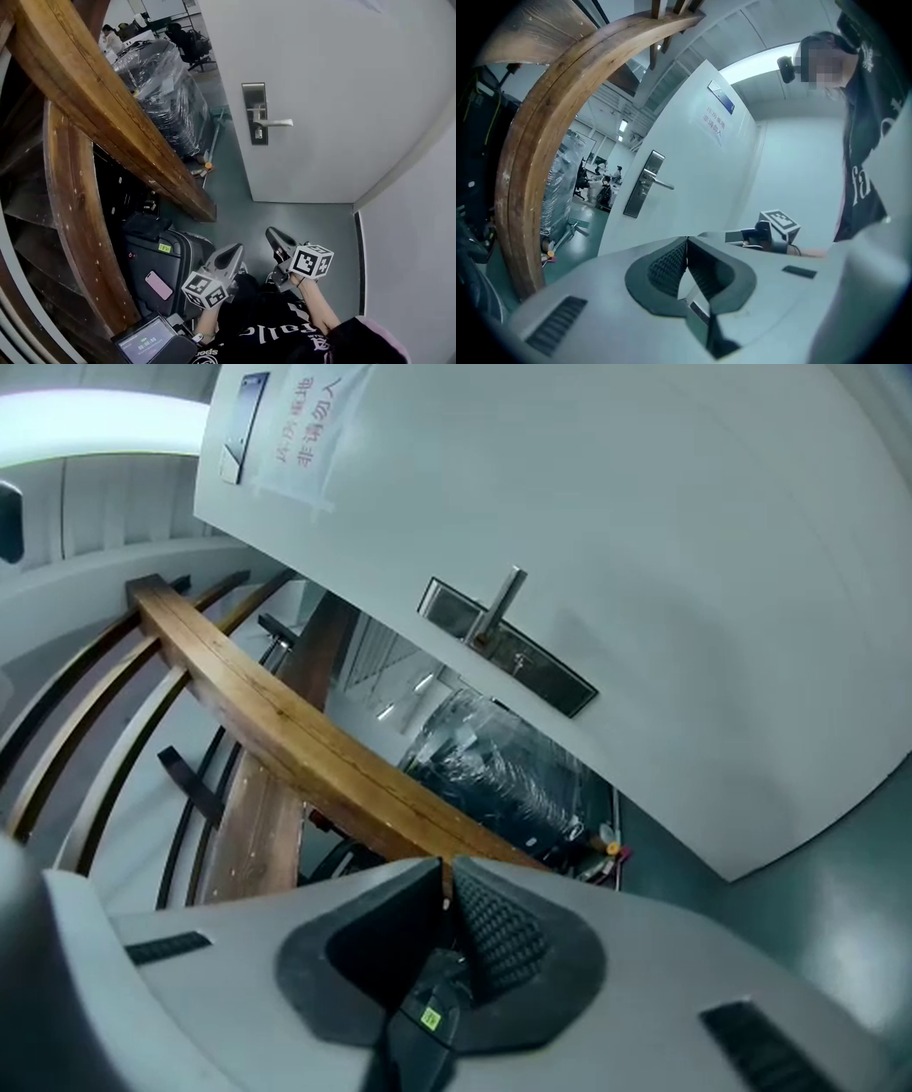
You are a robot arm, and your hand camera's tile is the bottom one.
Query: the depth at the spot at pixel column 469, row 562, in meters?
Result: Maybe 0.386 m.
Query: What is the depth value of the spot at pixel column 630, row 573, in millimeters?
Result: Roughly 312 mm from the viewpoint.
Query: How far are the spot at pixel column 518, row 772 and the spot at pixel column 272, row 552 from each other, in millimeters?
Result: roughly 1148 mm
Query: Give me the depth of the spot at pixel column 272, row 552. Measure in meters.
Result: Its depth is about 0.479 m.
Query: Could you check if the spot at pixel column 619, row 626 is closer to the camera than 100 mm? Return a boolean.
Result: false
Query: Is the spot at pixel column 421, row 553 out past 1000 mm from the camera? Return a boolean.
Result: false
